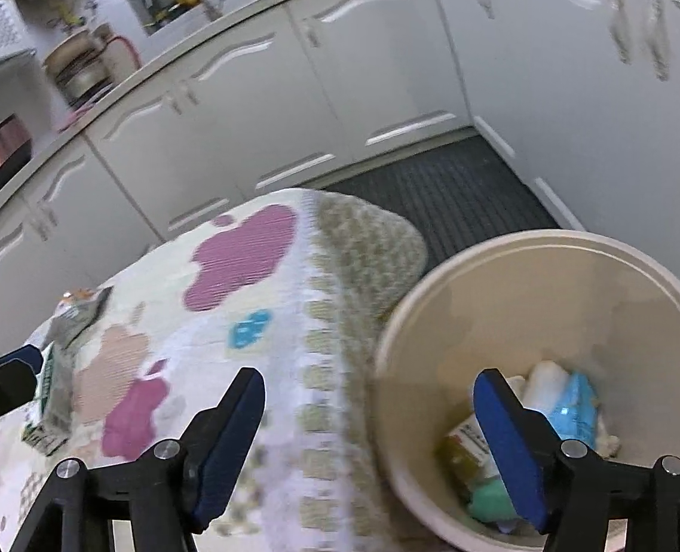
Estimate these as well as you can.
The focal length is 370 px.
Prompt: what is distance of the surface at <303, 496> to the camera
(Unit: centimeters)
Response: 15.8 cm

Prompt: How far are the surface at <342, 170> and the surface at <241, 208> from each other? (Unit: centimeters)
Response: 103.9 cm

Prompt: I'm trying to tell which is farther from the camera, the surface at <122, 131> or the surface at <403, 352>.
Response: The surface at <122, 131>

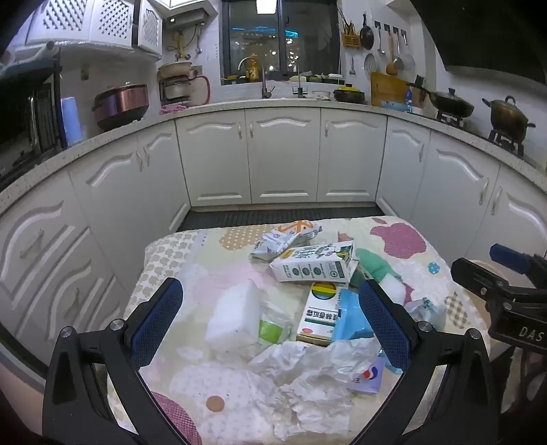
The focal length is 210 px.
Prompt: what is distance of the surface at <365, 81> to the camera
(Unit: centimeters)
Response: 135.1 cm

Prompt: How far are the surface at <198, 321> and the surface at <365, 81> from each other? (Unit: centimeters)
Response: 195.7 cm

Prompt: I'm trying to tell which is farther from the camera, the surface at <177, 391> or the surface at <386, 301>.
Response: The surface at <177, 391>

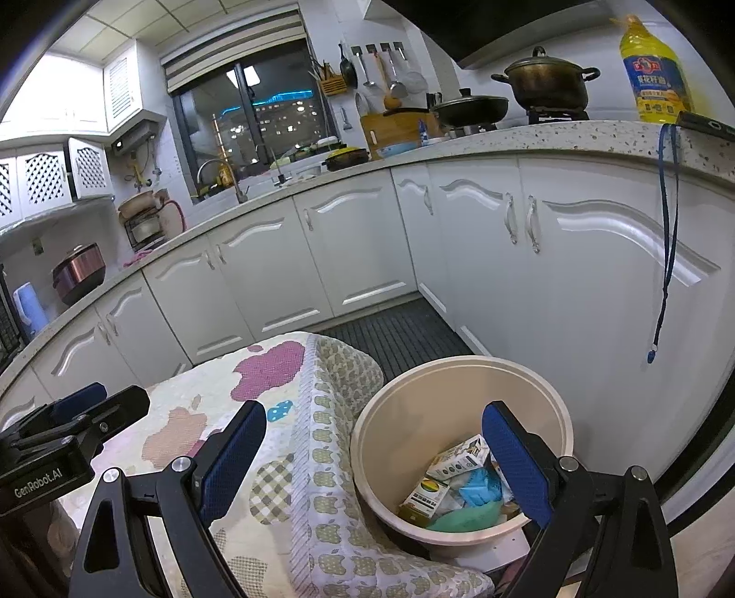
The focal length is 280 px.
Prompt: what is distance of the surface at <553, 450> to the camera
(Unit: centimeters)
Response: 26.7 cm

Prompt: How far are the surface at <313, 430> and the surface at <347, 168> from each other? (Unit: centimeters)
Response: 118.3 cm

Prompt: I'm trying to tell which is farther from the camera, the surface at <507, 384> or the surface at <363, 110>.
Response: The surface at <363, 110>

